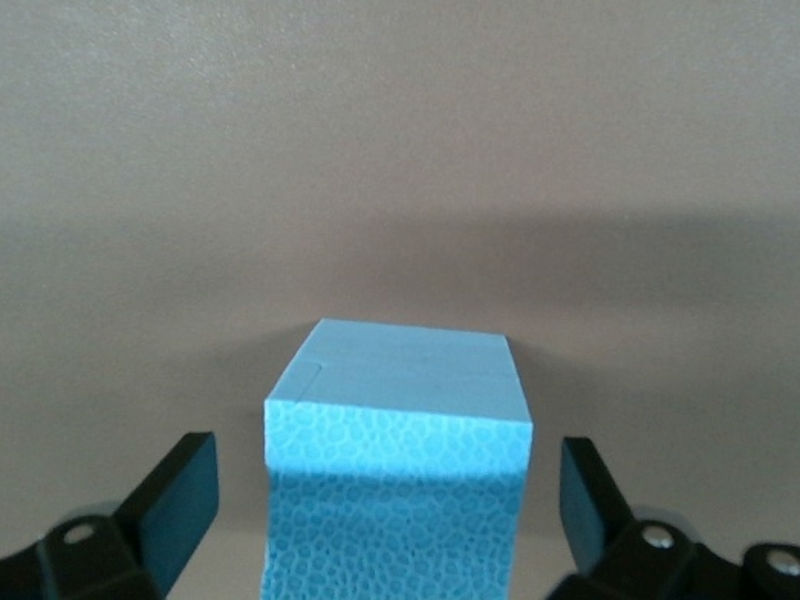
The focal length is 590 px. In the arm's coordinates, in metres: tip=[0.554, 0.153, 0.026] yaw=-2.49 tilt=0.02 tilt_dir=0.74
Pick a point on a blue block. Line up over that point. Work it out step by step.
Blue block: pixel (401, 464)
Where the gripper would land: (394, 450)
Offset right in the image ~ 0.005 m
Offset up in the image ~ 0.013 m (measured parallel to the ground, though from here the point appears below the landing spot)
Image right, in the arm's axes = (cos(yaw), sin(yaw)) = (cos(-2.49), sin(-2.49)) = (-0.795, -0.606)
Image up, in the arm's axes = (-sin(yaw), cos(yaw)) = (0.606, -0.795)
Move = offset right * image right + offset up * image up = 0.005 * (-0.795, -0.606) + 0.013 * (0.606, -0.795) = (0.004, -0.013) m
Goal = tip + move = (0.554, 0.153) + (0.004, -0.013) = (0.558, 0.140) m
Distance to move = sqrt(0.004**2 + (-0.013)**2) = 0.014 m
Lined up before moving (within 0.02 m)? 0.014 < 0.02, so yes
